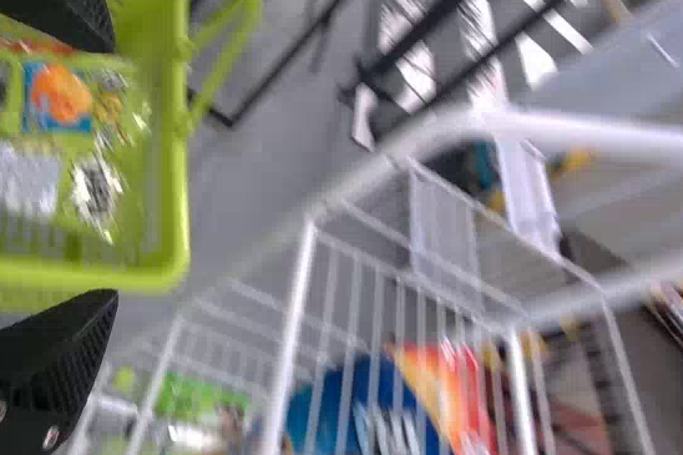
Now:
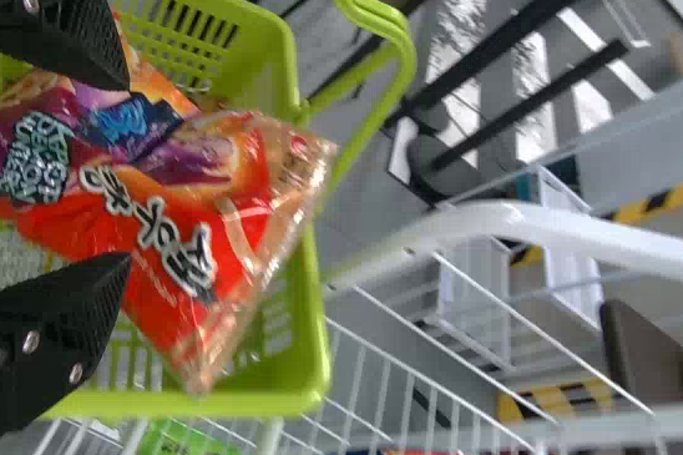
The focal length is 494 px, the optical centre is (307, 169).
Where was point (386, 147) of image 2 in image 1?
[349, 117]
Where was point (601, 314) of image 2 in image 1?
[560, 247]
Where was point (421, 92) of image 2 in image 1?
[374, 59]
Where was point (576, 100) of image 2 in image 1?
[522, 58]
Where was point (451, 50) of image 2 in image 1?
[401, 18]
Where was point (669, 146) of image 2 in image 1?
[608, 89]
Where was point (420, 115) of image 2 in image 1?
[376, 82]
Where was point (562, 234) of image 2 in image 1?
[510, 125]
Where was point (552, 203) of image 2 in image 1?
[508, 152]
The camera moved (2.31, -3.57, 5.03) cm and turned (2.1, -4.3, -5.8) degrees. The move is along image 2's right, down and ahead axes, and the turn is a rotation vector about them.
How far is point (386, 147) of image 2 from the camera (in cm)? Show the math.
In image 1: (349, 117)
Lens distortion: small
Corrected for the turn = (349, 117) rotated by (-2.1, 4.3, 5.8) degrees = (391, 141)
Shift in y = 141 - 147 = -6 px, too small to triangulate
Depth by eye ≈ 211.1 cm
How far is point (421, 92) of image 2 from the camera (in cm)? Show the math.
In image 1: (374, 59)
Lens distortion: small
Corrected for the turn = (374, 59) rotated by (-2.1, 4.3, 5.8) degrees = (422, 86)
Shift in y = 86 - 92 = -6 px, too small to triangulate
Depth by eye ≈ 213.3 cm
